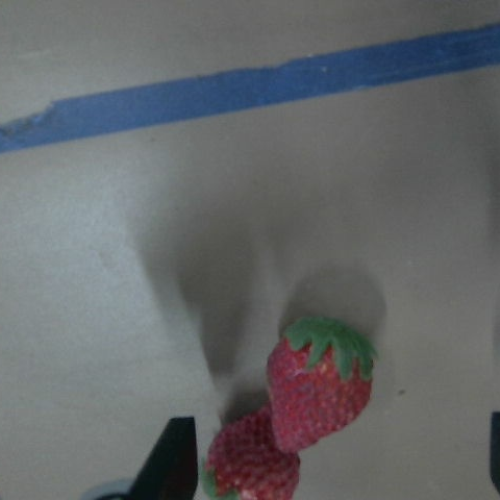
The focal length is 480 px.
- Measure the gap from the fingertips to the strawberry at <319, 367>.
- 4.1 cm away.
